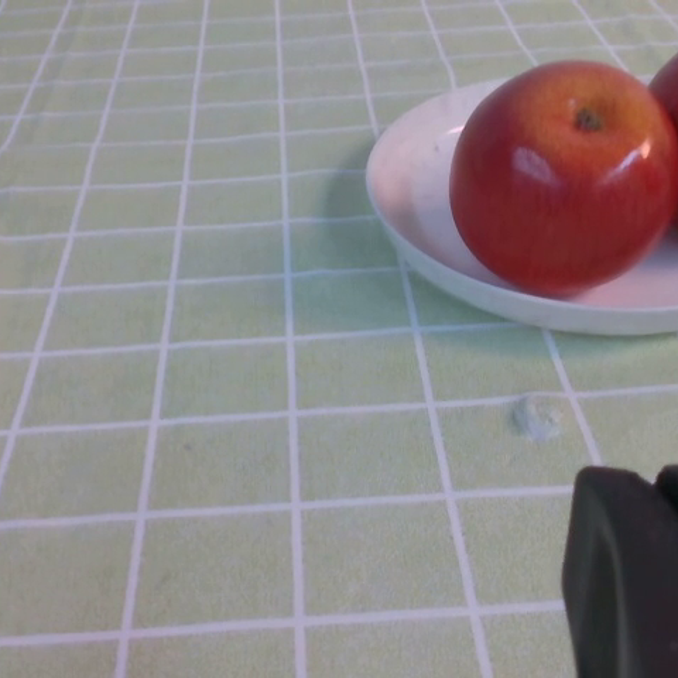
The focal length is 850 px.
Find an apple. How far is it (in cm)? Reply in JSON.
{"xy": [567, 173], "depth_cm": 27.9}
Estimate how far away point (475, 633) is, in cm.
23.2
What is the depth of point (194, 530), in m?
0.262
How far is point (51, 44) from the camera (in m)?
0.545
